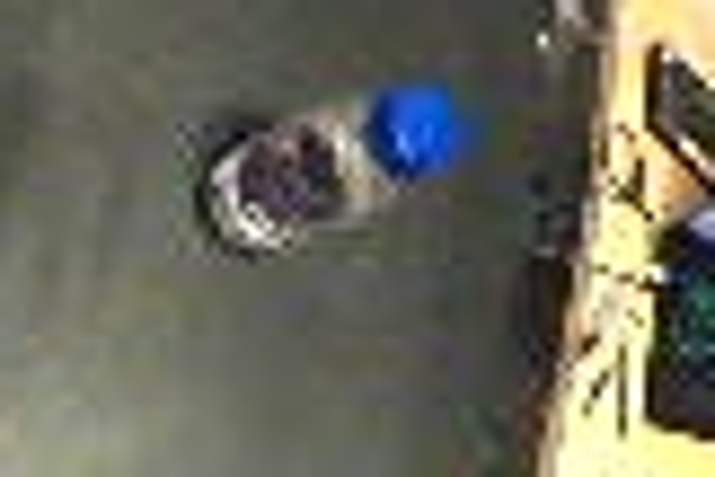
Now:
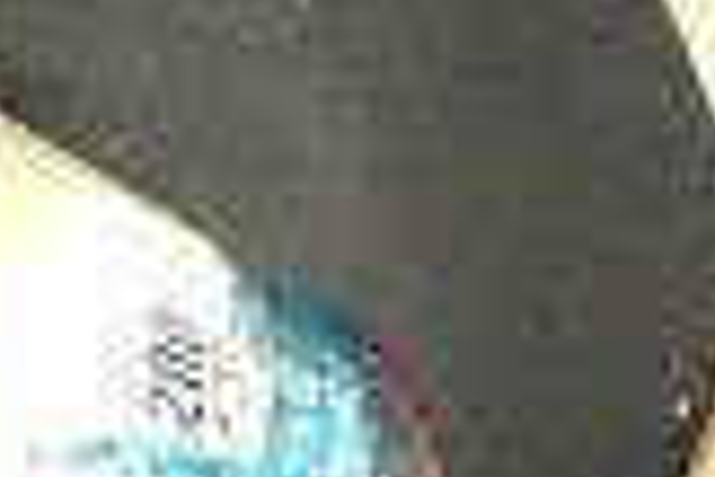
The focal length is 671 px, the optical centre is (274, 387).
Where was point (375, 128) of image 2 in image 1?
out of view
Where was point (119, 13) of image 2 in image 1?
out of view
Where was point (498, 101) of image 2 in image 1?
out of view
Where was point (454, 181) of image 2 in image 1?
out of view
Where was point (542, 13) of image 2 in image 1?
out of view
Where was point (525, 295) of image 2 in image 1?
out of view
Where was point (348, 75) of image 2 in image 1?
out of view
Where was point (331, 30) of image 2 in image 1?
out of view
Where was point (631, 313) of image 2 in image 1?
out of view
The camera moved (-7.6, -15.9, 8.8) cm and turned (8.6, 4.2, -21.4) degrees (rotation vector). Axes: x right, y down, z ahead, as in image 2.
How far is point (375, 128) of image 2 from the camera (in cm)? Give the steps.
Match in image 1: out of view, so can't triangulate
Estimated depth ≈ 38.9 cm
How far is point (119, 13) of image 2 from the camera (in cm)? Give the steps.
Match in image 1: out of view, so can't triangulate
Estimated depth ≈ 30.0 cm
